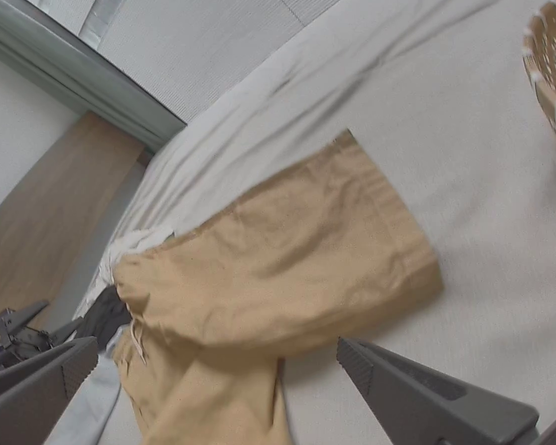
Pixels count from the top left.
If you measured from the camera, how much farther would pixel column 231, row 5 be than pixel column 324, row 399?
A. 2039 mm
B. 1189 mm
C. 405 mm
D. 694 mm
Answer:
D.
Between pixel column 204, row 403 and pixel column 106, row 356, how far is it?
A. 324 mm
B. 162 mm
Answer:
A.
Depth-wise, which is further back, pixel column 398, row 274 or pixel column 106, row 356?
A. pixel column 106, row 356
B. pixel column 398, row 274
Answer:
A.
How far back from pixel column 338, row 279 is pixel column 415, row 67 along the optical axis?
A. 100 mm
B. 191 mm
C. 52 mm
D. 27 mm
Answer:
A.
